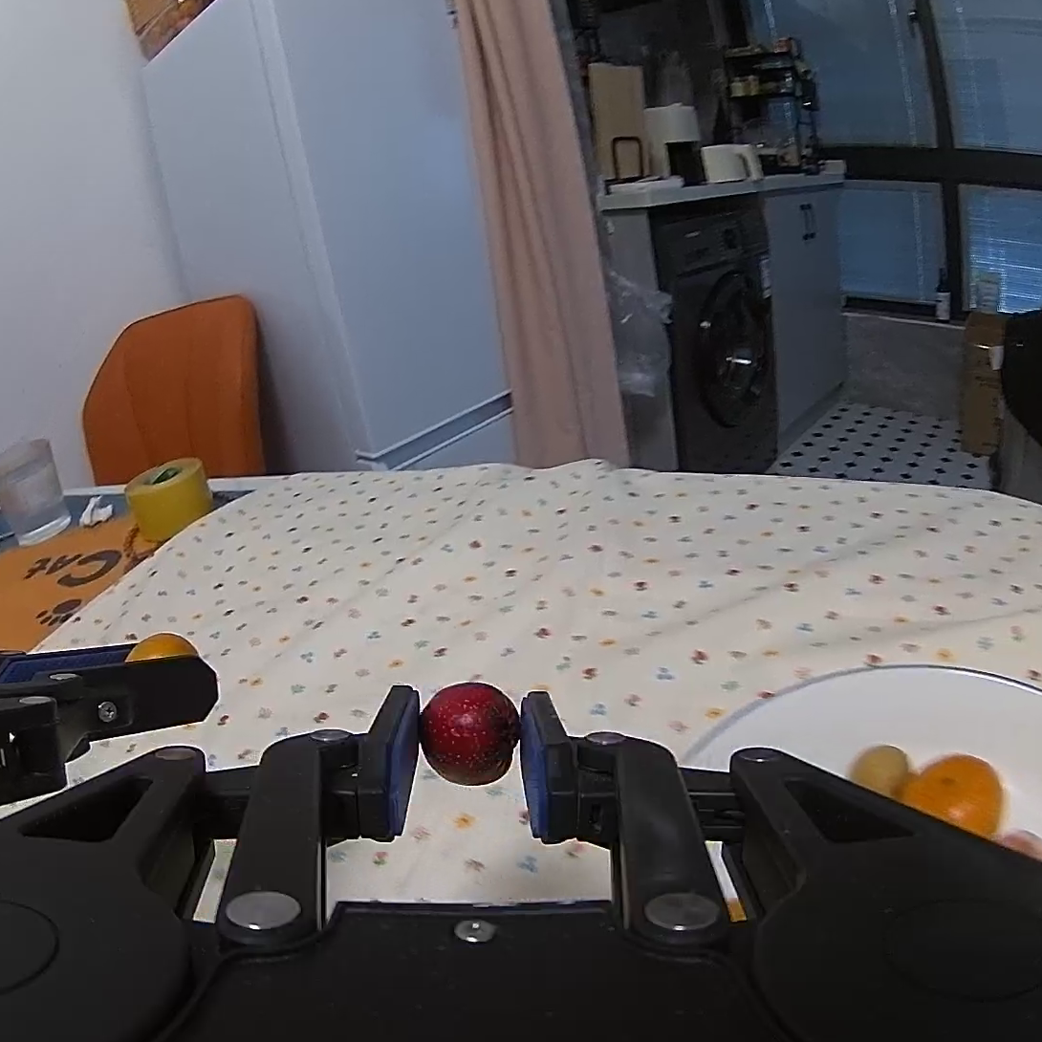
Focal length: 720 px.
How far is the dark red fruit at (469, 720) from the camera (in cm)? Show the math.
Actual size ≈ 2.0 cm
Endpoints: (469, 683), (469, 786)
Apparent size = 786 − 683 = 103 px
Distance = focal length × actual size / apparent size = 720 × 2.0 / 103 = 14.0 cm
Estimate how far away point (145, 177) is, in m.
1.23
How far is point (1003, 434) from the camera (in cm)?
95.9
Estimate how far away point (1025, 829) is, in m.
0.19
